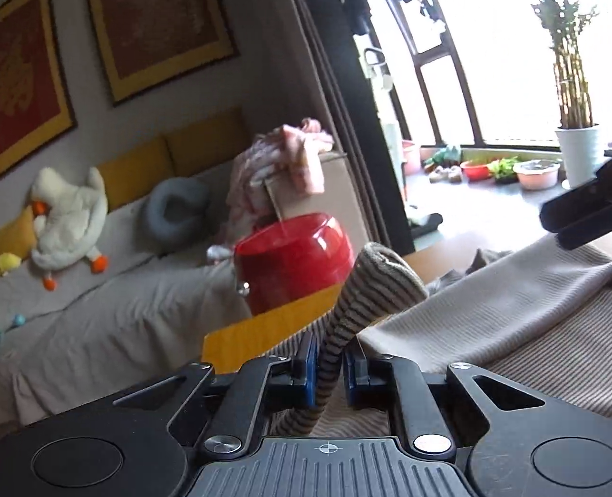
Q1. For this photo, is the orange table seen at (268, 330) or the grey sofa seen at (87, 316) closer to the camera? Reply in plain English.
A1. The orange table is closer.

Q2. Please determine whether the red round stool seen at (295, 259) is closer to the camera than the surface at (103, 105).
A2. yes

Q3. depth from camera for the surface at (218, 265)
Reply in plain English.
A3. It's 1053 mm away.

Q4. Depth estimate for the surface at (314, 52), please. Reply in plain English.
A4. Looks like 1097 mm.

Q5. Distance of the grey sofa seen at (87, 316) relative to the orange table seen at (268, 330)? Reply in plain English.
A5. About 953 mm.

